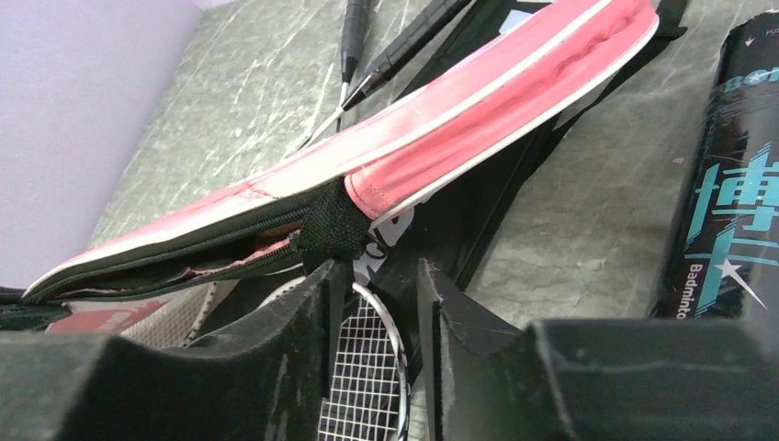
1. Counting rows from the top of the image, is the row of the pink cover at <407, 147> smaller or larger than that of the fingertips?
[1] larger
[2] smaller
2
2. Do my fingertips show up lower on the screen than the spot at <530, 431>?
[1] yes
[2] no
2
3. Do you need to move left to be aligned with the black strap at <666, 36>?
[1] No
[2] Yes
1
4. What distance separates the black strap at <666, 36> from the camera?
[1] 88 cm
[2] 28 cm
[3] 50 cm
2
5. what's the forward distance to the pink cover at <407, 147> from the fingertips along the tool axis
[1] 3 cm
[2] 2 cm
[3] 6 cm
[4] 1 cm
1
